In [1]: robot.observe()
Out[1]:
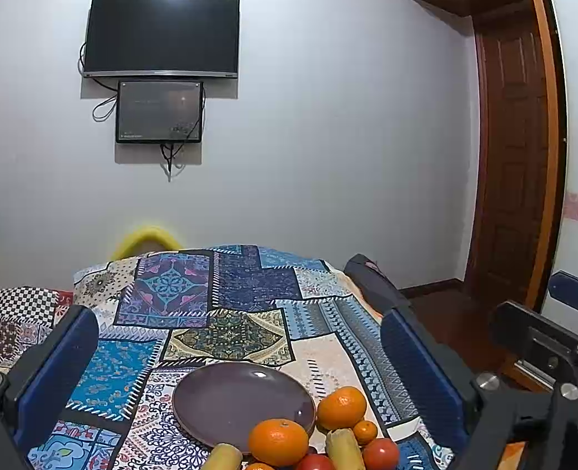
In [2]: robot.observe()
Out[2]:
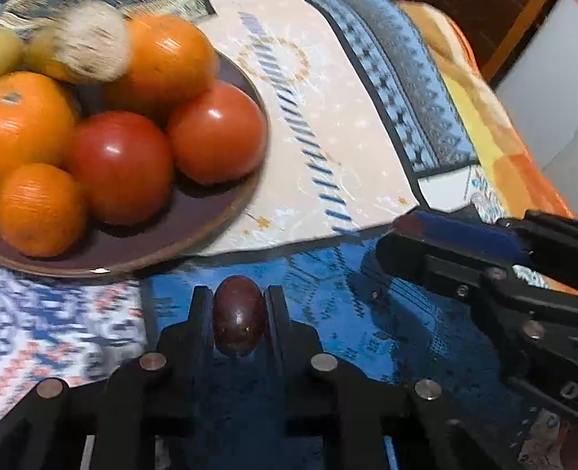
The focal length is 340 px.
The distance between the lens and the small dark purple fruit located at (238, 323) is 111 mm.
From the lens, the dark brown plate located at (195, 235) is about 136 mm away.
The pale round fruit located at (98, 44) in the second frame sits 100 mm from the camera.
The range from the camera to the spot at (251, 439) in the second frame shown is 112 mm.
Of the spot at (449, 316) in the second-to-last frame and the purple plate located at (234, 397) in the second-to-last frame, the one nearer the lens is the purple plate located at (234, 397) in the second-to-last frame.
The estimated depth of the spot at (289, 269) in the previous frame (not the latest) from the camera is 898 mm.
